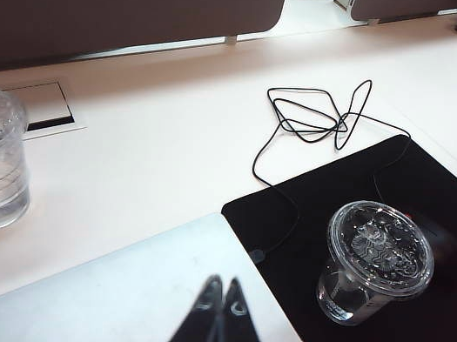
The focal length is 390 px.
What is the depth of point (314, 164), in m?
0.577
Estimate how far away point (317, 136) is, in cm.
62.8
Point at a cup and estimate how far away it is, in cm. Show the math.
Pixel: (380, 263)
Edges: (368, 317), (388, 206)
Span in the image = √((388 - 368)² + (317 - 206)²) = 113 px
True span ≈ 10.5 cm
Depth = focal length · true span / span in the image = 390 · 10.5 / 113 = 36.2 cm
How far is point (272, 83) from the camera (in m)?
0.711
